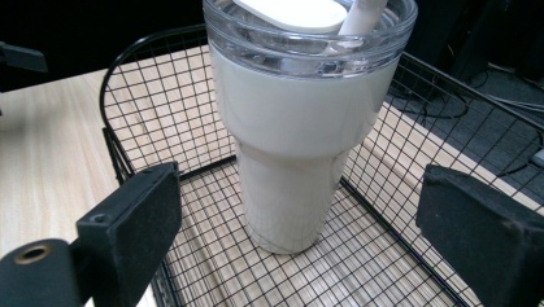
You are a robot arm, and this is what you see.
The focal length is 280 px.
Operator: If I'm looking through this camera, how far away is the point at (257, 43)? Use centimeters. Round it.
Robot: The camera is 11 cm from the point at (257, 43).
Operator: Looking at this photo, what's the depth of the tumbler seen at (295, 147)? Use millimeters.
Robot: The camera is 139 mm from the tumbler seen at (295, 147).
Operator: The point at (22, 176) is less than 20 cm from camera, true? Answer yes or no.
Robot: no
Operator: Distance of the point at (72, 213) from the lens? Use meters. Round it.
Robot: 0.28 m.
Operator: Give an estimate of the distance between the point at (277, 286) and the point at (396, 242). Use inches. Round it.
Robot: 5 in
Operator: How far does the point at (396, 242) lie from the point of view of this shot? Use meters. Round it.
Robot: About 0.27 m from the camera.
